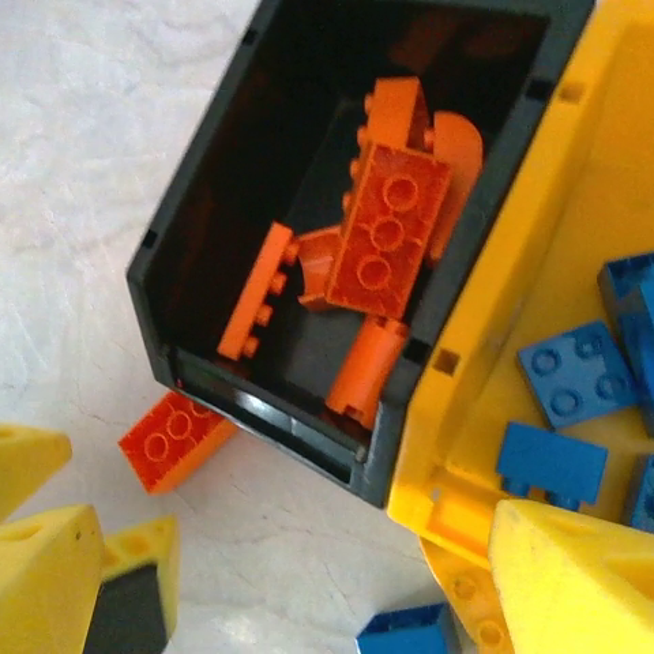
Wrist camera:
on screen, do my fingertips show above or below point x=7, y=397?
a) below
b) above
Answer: a
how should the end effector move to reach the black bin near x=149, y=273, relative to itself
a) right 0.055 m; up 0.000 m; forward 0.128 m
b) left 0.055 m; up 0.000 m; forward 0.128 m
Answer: b
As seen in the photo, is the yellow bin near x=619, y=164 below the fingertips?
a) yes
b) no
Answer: b
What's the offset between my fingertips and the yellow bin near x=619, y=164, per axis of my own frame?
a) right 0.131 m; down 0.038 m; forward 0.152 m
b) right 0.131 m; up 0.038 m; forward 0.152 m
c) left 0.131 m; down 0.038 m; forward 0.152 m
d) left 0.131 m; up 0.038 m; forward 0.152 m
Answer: b
